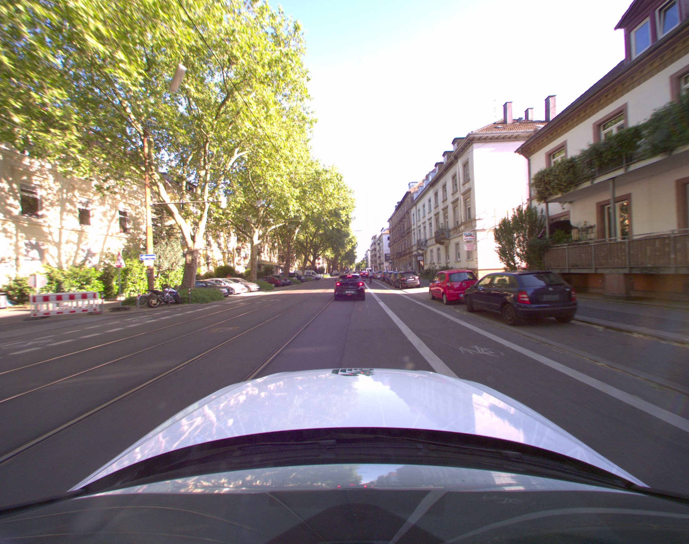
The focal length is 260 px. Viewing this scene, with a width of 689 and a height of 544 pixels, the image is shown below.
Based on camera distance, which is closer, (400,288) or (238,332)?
(238,332)

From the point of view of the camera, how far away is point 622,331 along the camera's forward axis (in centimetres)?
571

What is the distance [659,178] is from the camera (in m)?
8.69

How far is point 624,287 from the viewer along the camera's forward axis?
8644 millimetres

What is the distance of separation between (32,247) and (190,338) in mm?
21062

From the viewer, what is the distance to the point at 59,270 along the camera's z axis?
18288 mm

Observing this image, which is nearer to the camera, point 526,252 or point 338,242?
point 526,252

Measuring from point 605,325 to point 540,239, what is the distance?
25.2ft

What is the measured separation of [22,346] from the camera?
21.1 ft

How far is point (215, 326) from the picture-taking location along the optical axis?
7938mm

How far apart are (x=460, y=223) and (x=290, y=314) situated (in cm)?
2109

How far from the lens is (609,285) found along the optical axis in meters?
9.08

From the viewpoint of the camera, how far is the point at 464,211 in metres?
23.6

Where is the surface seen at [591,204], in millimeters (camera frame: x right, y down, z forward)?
(10514, -2845, 11208)

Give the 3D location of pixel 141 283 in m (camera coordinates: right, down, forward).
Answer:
(-17.34, 1.10, 21.45)

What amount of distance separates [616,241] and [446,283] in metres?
6.75

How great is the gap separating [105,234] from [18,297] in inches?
301

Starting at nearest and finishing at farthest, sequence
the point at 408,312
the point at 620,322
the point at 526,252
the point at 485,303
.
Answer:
1. the point at 620,322
2. the point at 485,303
3. the point at 408,312
4. the point at 526,252

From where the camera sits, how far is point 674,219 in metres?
8.33

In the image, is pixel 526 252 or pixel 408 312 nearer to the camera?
pixel 408 312

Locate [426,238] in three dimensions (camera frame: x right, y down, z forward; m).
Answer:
(11.00, -4.44, 36.68)

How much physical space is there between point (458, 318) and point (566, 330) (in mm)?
2811

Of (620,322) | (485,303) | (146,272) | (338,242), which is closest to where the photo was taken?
(620,322)
